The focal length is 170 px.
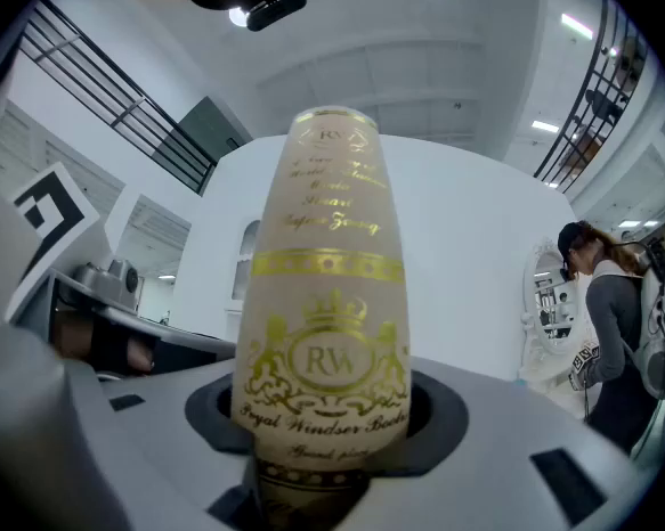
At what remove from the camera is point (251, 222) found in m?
1.083

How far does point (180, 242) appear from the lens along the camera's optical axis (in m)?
1.991

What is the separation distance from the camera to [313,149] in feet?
0.245

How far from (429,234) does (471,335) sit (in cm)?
60.1

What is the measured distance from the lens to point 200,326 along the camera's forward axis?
1.115 m

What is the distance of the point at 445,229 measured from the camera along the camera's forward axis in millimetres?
923

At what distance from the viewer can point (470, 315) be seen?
715mm

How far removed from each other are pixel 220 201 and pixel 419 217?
203.5cm

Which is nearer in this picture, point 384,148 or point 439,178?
point 439,178

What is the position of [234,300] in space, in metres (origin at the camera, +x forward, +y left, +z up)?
(0.926, 0.581, -0.207)

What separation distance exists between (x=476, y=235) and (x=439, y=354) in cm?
71.7

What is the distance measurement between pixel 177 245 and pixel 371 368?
3041mm

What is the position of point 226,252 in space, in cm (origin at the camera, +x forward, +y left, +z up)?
(134.0, 91.5, 11.4)

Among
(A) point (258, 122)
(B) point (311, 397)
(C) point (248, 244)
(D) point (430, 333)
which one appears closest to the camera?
(B) point (311, 397)

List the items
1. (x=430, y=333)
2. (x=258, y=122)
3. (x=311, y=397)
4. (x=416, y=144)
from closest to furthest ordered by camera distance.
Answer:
1. (x=311, y=397)
2. (x=430, y=333)
3. (x=416, y=144)
4. (x=258, y=122)

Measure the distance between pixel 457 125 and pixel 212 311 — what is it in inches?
210.93

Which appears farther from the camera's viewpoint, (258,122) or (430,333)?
(258,122)

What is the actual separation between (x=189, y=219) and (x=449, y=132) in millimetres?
5233

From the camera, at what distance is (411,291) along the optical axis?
2.809ft

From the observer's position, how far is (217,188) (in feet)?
6.215

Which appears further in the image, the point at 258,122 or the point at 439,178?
the point at 258,122

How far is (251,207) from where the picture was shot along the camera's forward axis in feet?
4.798

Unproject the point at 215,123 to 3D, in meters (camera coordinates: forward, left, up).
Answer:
(2.631, 2.522, 3.091)
